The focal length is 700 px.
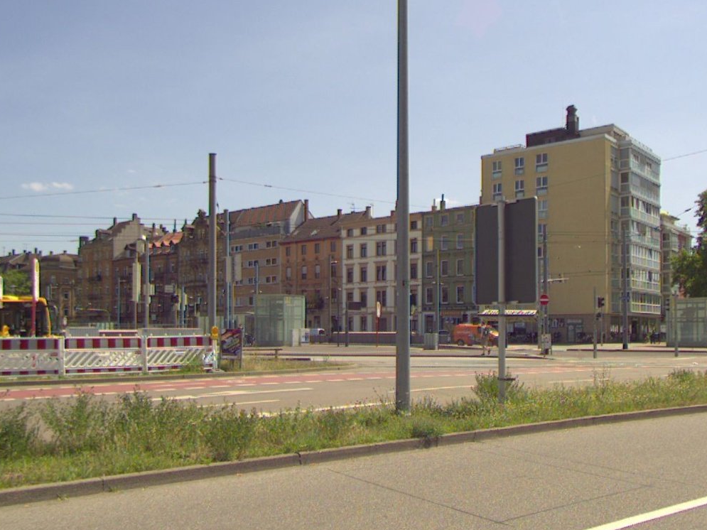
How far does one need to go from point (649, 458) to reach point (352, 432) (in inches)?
125

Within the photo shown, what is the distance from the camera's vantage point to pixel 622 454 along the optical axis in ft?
24.7

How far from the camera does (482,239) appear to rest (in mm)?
11710

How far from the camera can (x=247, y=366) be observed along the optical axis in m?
20.1

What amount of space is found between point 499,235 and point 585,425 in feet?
10.9

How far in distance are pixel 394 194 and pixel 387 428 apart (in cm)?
335

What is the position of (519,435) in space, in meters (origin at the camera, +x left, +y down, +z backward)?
(-2.03, 2.01, -8.53)

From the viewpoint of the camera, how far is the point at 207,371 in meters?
19.1

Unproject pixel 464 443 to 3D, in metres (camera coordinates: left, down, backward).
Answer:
(-1.29, 2.02, -8.11)

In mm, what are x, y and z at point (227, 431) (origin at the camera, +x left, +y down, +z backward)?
(1262, 1598, -6843)

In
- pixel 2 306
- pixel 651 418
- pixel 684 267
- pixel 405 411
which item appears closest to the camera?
pixel 405 411

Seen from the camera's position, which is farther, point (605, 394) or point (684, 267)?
point (684, 267)

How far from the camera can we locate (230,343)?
2067 cm

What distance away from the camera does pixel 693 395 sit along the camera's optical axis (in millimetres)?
12339

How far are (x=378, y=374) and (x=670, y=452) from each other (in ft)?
37.9

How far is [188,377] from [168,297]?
667 inches

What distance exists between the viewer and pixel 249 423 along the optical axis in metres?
7.70

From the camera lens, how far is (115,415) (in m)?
7.84

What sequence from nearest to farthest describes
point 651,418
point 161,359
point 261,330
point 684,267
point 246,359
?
point 651,418 → point 161,359 → point 246,359 → point 261,330 → point 684,267

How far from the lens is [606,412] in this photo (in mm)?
10314

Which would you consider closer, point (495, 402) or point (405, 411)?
point (405, 411)

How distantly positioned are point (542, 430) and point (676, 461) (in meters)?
1.96

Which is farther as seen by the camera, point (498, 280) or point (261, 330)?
point (261, 330)
